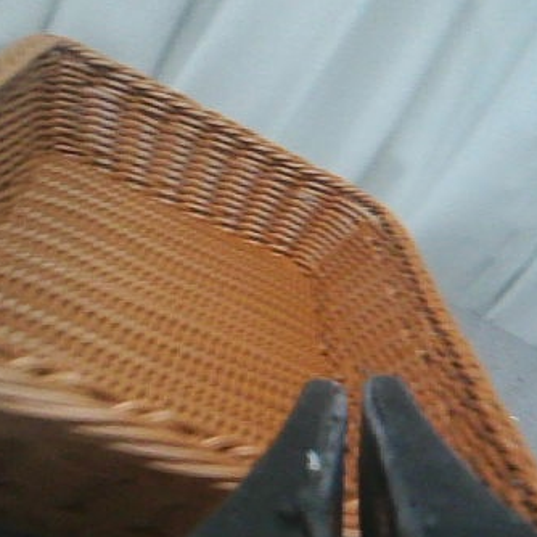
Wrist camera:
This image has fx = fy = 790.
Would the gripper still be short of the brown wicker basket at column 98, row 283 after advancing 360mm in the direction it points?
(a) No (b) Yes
a
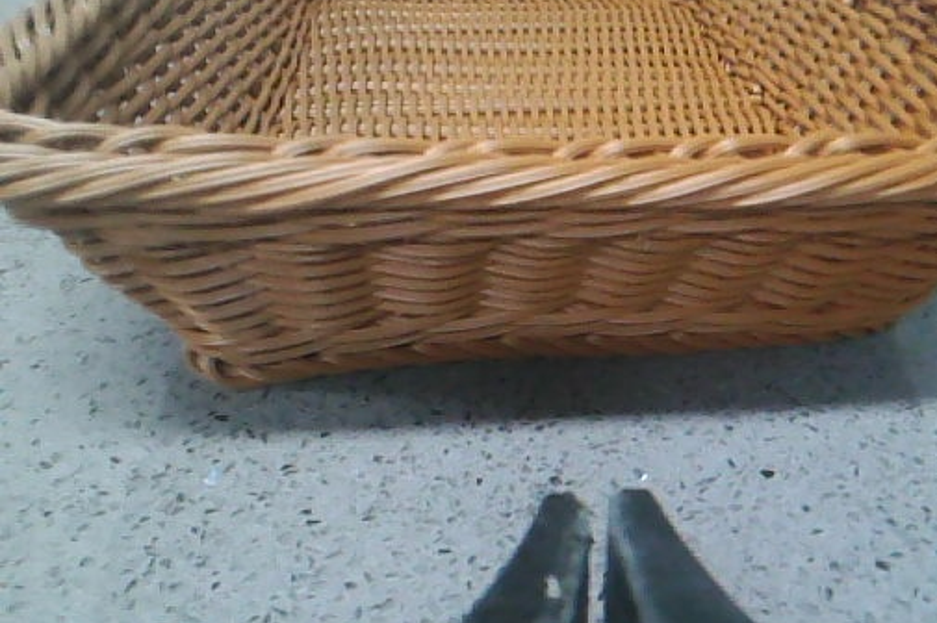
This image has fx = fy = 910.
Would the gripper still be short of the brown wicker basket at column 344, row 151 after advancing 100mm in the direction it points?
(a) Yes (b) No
b
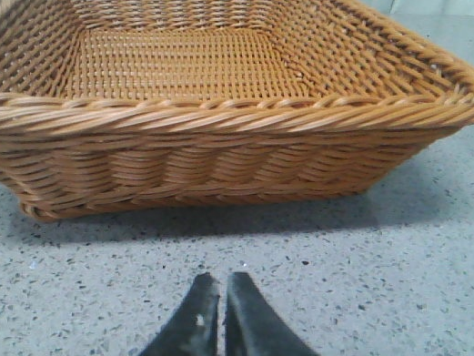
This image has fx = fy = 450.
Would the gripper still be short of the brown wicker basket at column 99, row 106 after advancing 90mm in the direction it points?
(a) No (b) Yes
a
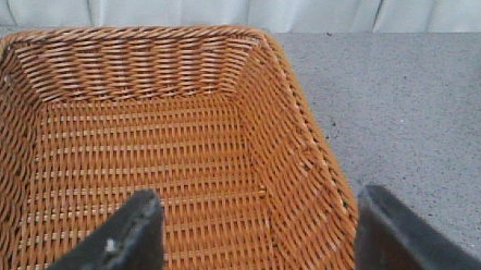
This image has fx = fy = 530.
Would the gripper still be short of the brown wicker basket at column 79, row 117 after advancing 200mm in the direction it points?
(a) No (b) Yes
b
